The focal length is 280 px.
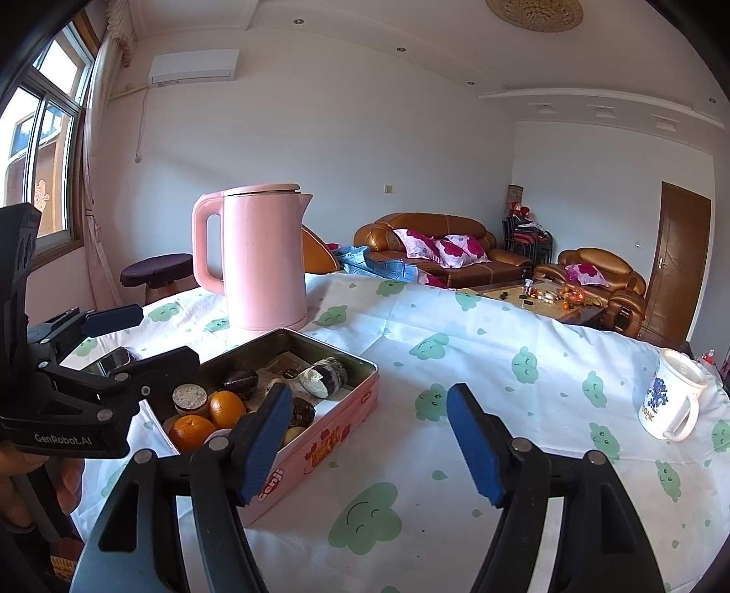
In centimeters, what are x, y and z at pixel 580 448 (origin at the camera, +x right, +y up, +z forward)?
(22.4, -14.2, 20.7)

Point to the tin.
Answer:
[320, 447]

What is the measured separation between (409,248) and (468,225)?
4.446 feet

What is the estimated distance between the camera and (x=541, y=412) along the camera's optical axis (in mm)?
270

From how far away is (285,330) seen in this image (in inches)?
13.44

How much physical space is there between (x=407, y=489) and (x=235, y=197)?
402 millimetres

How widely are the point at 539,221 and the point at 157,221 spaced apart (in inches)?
191.22

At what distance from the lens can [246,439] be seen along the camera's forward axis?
8.0 centimetres

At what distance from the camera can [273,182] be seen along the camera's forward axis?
86.90 inches

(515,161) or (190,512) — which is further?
(515,161)

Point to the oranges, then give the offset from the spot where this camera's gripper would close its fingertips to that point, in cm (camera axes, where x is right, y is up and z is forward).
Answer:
(226,408), offset (-12.8, -4.8, 8.9)

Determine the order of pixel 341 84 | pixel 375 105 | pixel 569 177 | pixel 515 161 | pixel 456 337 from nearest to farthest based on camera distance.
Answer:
pixel 456 337
pixel 341 84
pixel 375 105
pixel 569 177
pixel 515 161

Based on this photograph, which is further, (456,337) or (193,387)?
(456,337)

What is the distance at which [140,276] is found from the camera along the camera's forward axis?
1.39 m

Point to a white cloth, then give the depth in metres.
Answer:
[411, 502], 0.178 metres

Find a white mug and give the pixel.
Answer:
(671, 402)

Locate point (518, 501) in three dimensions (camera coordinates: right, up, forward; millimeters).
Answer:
(40, -49, 53)

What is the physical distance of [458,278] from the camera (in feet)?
7.82

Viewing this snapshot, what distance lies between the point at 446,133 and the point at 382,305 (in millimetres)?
3515

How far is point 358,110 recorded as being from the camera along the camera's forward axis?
232.0 cm

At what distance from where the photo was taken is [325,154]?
7.723 feet
